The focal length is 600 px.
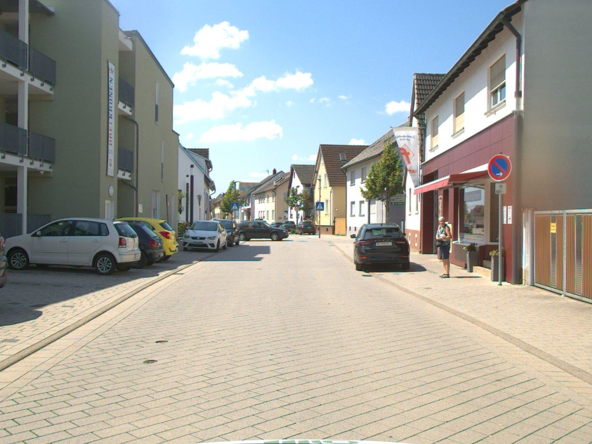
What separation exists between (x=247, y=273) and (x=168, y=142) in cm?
2055

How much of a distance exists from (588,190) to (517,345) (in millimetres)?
8471

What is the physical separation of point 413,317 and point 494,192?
29.4ft

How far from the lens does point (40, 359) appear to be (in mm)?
6591

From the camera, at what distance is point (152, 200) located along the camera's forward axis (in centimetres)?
3267

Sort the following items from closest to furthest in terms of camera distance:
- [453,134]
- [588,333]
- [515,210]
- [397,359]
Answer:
[397,359] < [588,333] < [515,210] < [453,134]

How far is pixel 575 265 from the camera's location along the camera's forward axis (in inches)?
471

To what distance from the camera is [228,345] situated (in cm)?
712

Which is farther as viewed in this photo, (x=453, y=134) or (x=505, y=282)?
(x=453, y=134)

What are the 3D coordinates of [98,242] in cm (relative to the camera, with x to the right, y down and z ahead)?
(-533, 52, 1602)

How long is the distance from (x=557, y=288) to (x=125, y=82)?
70.9 feet

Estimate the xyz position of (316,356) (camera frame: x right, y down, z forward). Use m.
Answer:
(0.22, 1.42, 6.66)

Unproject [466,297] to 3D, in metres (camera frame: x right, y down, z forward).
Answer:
(3.46, 1.47, 12.28)

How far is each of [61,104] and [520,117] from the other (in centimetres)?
1829

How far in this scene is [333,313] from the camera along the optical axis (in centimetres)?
972

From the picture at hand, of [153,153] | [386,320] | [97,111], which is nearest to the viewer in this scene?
[386,320]

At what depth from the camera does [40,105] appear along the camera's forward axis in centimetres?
2460

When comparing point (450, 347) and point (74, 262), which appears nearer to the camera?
point (450, 347)

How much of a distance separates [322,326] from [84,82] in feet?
64.9

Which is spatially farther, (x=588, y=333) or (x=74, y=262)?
(x=74, y=262)

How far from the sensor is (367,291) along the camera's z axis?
13.2m

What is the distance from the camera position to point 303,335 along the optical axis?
7912 millimetres

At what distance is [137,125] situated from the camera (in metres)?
29.5
